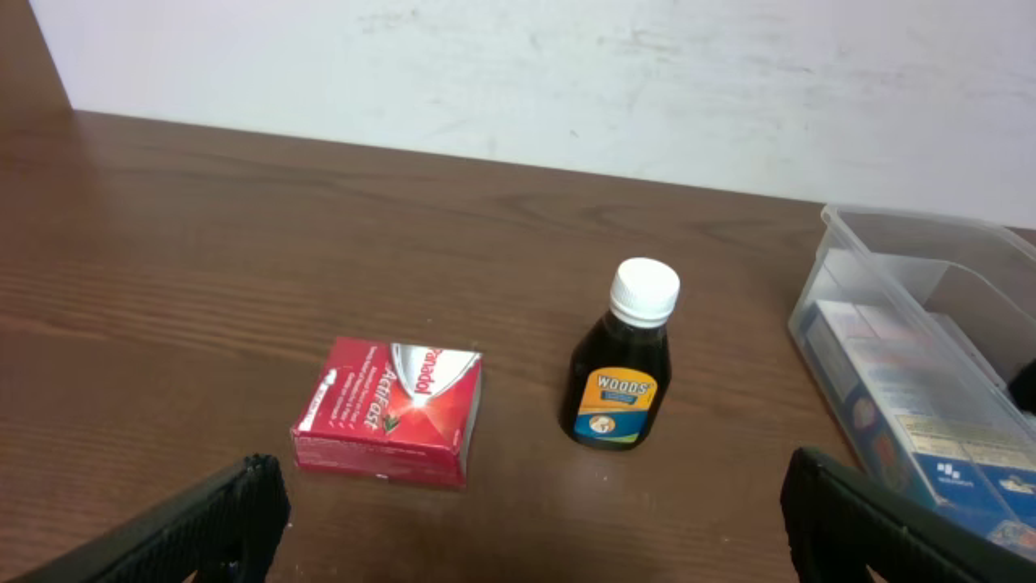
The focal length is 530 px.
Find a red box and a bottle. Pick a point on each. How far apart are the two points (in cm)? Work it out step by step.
Red box: at (386, 421), depth ≈ 26.1 cm
Bottle: at (620, 373), depth ≈ 26.3 cm
Gap in the image plane ≈ 11.9 cm
Depth gap = 26.3 − 26.1 = 0.2 cm
Total distance = √(gap in the image plane² + depth gap²) = √(11.9² + 0.2²) = 11.9 cm
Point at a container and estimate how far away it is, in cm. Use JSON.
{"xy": [912, 324], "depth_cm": 27.7}
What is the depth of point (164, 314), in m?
0.35
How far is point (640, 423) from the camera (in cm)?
28.6
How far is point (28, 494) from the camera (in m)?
0.25
